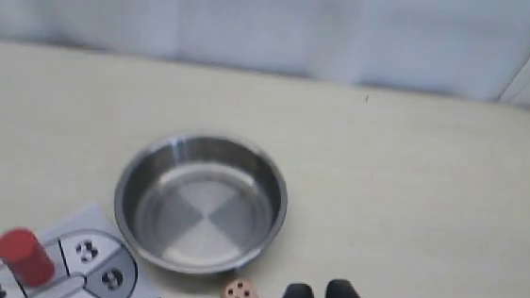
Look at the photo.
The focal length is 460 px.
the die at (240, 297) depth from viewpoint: 45.7cm.
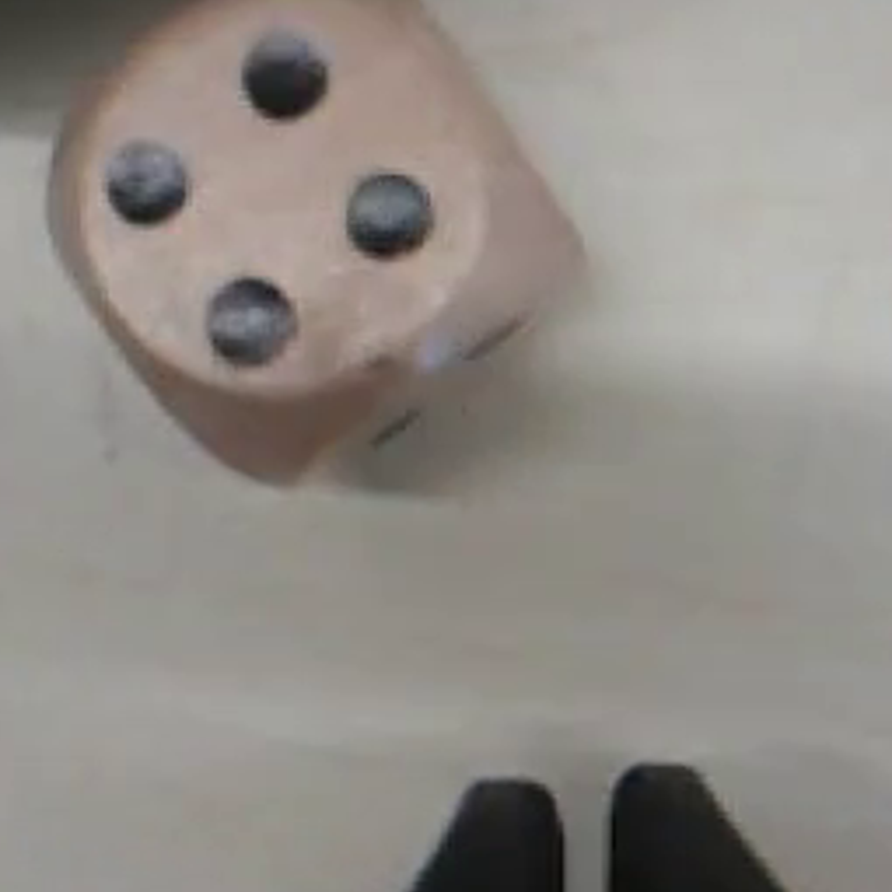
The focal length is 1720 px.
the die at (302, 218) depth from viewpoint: 11.2cm.
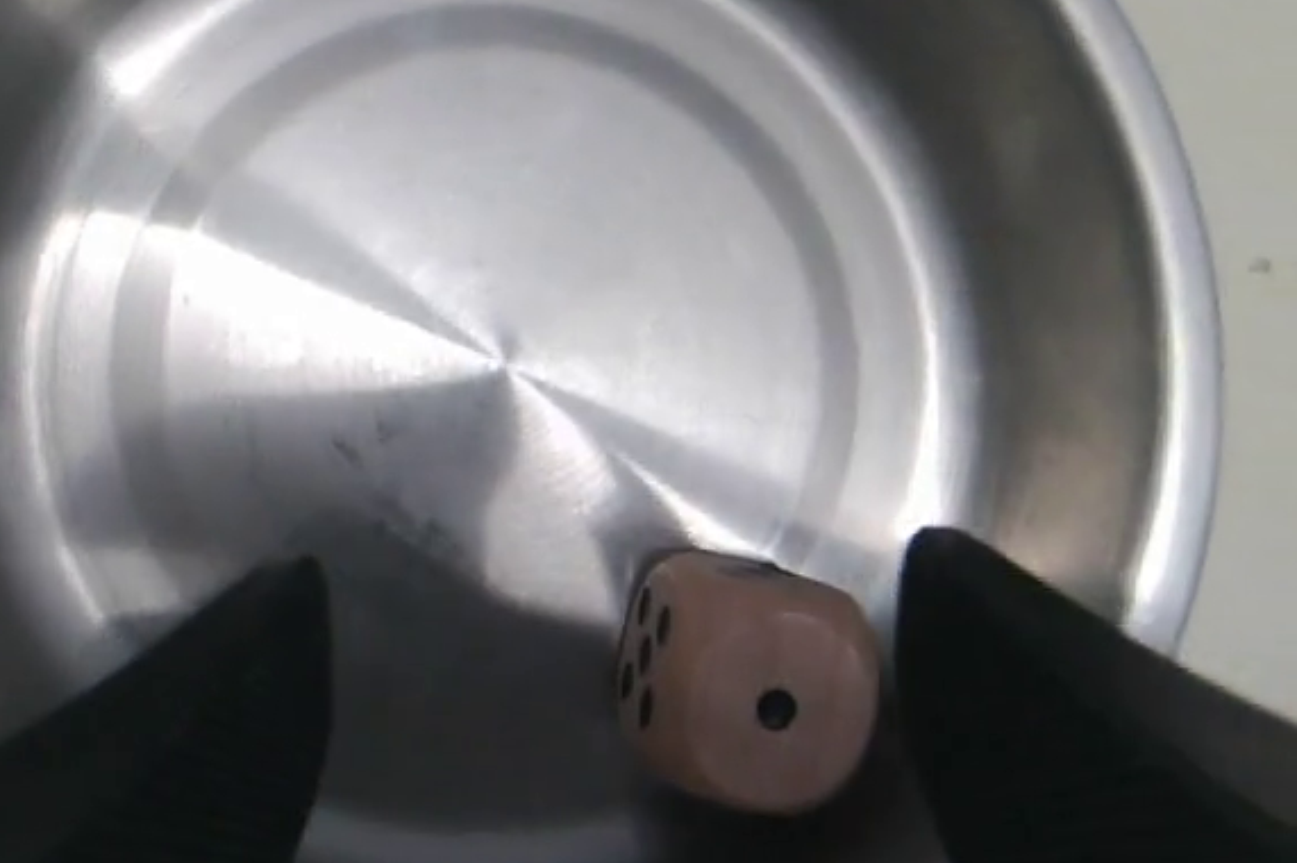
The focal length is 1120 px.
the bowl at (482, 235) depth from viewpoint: 17.9cm.
